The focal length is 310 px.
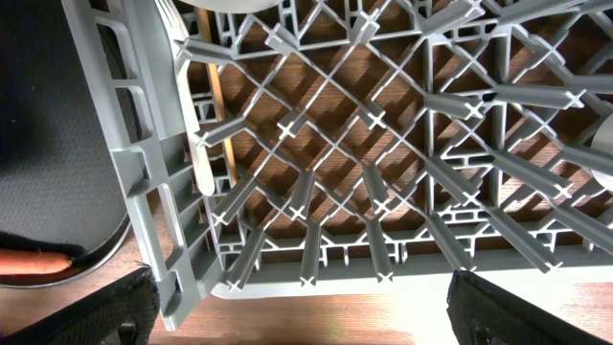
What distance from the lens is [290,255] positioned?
0.314 meters

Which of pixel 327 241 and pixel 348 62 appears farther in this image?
pixel 327 241

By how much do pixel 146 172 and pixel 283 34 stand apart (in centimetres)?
13.3

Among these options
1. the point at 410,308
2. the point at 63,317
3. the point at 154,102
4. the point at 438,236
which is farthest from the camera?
the point at 410,308

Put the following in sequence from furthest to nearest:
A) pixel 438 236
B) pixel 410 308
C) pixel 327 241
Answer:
pixel 410 308 → pixel 327 241 → pixel 438 236

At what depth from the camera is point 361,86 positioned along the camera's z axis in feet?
0.859

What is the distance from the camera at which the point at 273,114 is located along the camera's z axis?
276 mm

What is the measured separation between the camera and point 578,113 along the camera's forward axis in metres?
0.248

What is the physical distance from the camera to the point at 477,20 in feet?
0.744

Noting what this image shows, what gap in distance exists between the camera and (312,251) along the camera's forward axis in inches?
9.61

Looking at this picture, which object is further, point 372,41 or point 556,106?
point 372,41

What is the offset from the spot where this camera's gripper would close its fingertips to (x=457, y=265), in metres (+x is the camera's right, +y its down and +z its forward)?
(0.104, 0.029, 0.114)

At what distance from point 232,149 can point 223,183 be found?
0.034m

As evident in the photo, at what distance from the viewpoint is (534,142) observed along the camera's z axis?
261mm

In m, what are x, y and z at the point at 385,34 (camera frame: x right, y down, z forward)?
(0.062, -0.104, 0.235)

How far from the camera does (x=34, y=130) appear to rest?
0.994ft

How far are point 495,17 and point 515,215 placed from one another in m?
0.169

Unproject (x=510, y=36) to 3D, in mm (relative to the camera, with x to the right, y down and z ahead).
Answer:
(160, -104, 237)

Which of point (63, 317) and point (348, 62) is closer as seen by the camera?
point (63, 317)

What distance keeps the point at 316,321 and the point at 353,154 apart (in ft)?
0.645

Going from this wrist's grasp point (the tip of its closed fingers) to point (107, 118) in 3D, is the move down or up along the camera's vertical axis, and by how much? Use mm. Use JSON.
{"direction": "up", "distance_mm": 67}

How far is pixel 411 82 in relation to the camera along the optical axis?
23.9cm

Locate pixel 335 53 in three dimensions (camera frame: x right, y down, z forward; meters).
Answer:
(0.026, -0.096, 0.251)

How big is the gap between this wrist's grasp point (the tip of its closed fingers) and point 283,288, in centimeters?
21.6

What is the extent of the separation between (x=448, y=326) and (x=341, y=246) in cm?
15.3

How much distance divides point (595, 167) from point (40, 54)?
46.0 centimetres

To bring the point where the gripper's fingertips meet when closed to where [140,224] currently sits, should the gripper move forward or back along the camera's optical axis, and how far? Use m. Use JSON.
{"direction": "forward", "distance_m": 0.111}
